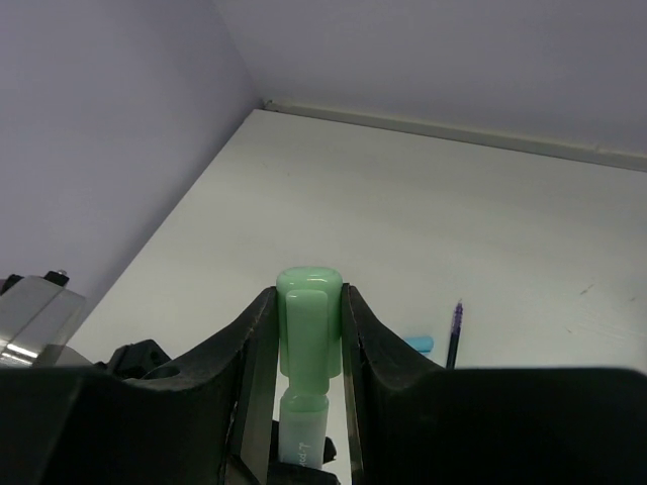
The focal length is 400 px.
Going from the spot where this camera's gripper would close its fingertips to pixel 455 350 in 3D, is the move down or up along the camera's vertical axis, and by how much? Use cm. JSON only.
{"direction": "down", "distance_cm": 9.8}

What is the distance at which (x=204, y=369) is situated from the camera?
0.076m

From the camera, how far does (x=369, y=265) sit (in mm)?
542

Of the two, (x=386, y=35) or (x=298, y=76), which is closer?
(x=386, y=35)

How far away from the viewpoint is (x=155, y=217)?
2.391 feet

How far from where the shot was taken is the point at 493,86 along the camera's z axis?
55.9cm

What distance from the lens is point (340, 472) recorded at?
418mm

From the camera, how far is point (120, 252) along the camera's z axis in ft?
2.263

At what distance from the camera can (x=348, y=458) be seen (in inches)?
16.67

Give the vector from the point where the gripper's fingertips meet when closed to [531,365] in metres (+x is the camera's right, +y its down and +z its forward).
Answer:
(0.223, 0.108, 0.269)

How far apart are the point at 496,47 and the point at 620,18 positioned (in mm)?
130

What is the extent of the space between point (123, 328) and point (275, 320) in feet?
1.883

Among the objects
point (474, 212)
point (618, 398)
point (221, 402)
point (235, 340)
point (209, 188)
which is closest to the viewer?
point (618, 398)

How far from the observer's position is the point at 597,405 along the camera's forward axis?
3.2cm

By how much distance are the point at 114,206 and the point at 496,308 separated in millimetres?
598

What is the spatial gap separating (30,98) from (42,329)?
525 millimetres

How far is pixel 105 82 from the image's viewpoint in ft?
1.937

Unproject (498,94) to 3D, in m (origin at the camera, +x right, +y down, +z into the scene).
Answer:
(0.248, -0.215, 0.566)

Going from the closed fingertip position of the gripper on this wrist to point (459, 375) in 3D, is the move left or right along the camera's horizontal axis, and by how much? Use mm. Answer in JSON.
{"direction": "right", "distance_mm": 17}

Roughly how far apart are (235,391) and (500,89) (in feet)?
1.980

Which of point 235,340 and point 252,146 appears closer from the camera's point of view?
point 235,340

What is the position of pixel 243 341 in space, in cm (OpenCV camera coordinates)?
(-1.9, 2.3, 9.4)

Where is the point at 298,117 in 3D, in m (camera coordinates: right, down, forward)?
(-0.051, -0.244, 0.764)

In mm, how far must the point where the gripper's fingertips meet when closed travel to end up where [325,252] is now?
427

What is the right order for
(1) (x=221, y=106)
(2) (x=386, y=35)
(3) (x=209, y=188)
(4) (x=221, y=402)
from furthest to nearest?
(1) (x=221, y=106), (3) (x=209, y=188), (2) (x=386, y=35), (4) (x=221, y=402)

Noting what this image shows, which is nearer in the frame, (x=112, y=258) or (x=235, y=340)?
(x=235, y=340)

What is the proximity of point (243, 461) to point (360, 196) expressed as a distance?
0.552 metres
